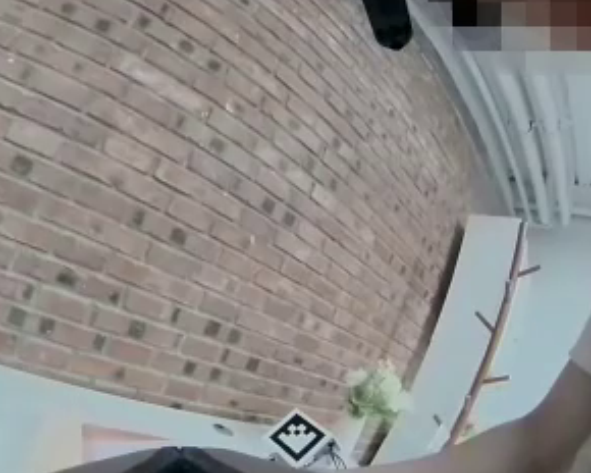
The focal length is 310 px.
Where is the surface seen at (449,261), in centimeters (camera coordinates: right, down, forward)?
(82.0, 11.2, 168.1)

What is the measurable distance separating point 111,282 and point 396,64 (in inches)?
53.07

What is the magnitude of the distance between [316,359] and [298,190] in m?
0.559

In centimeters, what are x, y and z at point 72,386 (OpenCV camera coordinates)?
(-46.4, 31.9, 48.4)

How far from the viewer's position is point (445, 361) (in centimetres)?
139.6

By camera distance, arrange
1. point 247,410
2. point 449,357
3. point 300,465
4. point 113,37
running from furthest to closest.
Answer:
point 449,357 → point 247,410 → point 113,37 → point 300,465

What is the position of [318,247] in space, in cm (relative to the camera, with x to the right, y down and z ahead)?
(7.2, 3.3, 97.9)

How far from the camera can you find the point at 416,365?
1.554 meters

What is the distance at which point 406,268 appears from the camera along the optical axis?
136.3 centimetres

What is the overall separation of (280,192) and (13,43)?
0.721m

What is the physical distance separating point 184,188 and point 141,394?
1.678 ft

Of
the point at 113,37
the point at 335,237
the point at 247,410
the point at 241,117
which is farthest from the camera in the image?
the point at 335,237

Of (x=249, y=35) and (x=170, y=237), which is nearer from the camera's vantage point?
(x=170, y=237)

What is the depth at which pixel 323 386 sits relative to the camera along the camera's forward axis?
106.0 centimetres

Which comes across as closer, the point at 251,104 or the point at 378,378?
the point at 378,378

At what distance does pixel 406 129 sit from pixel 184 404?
1303 mm

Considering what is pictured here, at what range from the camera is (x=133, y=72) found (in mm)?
583

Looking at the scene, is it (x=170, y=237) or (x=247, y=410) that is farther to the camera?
(x=247, y=410)

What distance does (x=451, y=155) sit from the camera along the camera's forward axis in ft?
5.388

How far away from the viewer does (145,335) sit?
0.613 metres

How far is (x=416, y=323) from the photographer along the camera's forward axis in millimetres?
1491

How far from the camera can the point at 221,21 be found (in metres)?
0.729

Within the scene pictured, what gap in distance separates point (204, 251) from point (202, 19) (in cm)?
58.6
